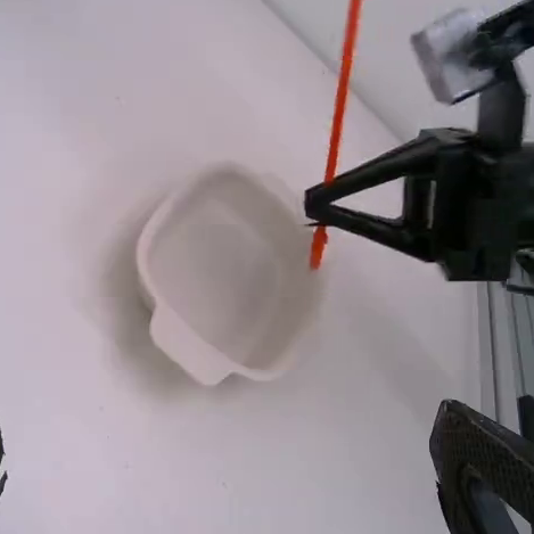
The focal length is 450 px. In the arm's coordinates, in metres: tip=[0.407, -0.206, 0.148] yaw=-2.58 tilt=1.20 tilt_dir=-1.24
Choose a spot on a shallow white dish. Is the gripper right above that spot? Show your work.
Shallow white dish: pixel (227, 280)
Spot straight below the gripper: (31, 533)
Error right in the image ≈ 0.113 m
Error up in the image ≈ 0.193 m
Image right, in the arm's axes = (cos(yaw), sin(yaw)) = (cos(-2.58), sin(-2.58)) = (-0.846, -0.533)
Image up, in the arm's axes = (-sin(yaw), cos(yaw)) = (0.533, -0.846)
Move = error right × image right + error up × image up = 0.113 × (-0.846, -0.533) + 0.193 × (0.533, -0.846) = (0.007, -0.224) m
Target = tip + move = (0.407, -0.206) + (0.007, -0.224) = (0.414, -0.430) m
Distance to move = √(0.007² + (-0.224)²) = 0.224 m
Lined up (within 0.02 m)? 0.224 ≥ 0.02, so no
